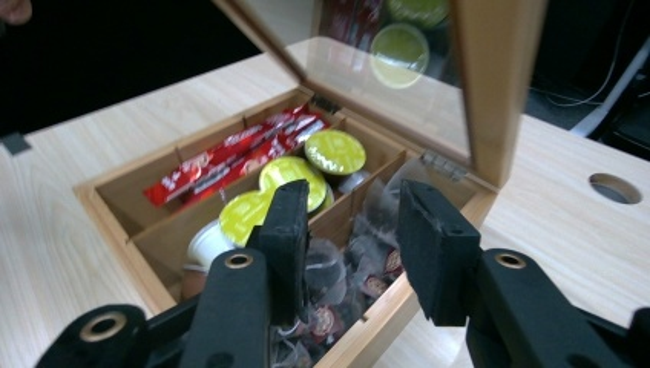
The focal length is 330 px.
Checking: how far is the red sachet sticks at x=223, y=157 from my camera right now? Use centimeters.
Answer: 27.1 centimeters.
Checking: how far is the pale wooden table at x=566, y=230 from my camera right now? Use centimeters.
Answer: 32.4 centimeters.
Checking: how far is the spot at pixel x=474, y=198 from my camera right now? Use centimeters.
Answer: 24.6 centimeters.
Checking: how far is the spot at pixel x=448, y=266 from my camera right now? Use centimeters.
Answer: 7.3 centimeters.
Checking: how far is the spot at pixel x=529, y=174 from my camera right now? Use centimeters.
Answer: 38.3 centimeters.
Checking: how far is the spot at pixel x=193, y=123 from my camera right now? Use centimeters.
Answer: 44.0 centimeters.
